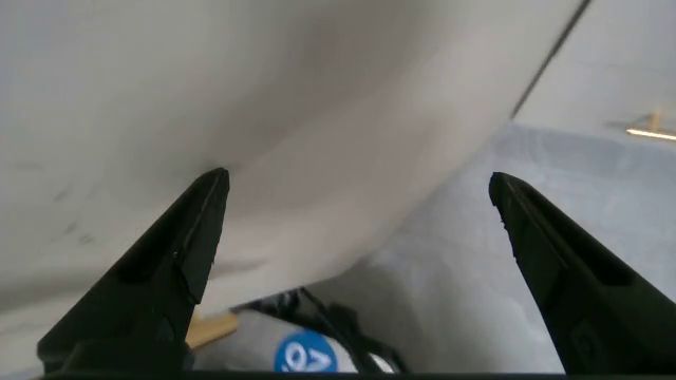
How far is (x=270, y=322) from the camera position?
497 millimetres

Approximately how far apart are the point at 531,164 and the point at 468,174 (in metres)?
0.12

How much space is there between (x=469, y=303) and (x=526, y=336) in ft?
0.37

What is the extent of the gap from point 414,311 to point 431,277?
78mm

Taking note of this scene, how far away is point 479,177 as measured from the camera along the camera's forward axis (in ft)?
2.25

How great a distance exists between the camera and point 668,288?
22.92 inches

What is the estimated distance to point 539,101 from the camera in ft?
1.68

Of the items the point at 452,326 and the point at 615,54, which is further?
the point at 452,326

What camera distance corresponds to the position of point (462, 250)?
0.68 m

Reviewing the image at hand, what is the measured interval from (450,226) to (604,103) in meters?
0.33

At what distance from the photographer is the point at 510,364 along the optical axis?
0.62 m

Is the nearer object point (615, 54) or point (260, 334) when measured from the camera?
point (615, 54)

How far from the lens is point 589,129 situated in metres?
0.55

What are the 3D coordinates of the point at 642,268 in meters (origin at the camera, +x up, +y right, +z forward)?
(-0.143, 0.540, 0.595)

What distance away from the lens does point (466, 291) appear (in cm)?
66.5

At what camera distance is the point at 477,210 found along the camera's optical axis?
0.68 m

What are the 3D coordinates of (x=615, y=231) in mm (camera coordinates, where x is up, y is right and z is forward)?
(-80, 507, 614)

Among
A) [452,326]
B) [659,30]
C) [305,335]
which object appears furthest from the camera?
[452,326]

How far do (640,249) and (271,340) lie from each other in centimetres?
65.1

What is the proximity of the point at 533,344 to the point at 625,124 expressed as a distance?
406 millimetres

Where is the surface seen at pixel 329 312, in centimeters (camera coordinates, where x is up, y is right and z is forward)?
(-18.4, -1.0, 50.4)

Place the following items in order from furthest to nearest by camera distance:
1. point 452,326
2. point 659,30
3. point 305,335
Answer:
point 452,326, point 305,335, point 659,30
